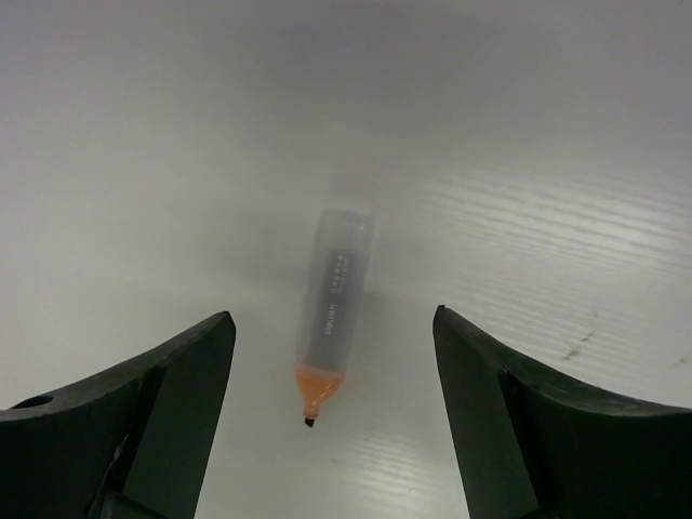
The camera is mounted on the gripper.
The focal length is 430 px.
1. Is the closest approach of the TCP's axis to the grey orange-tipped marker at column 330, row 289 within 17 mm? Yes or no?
No.
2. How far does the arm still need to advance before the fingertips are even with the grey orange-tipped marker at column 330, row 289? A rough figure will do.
4 cm.
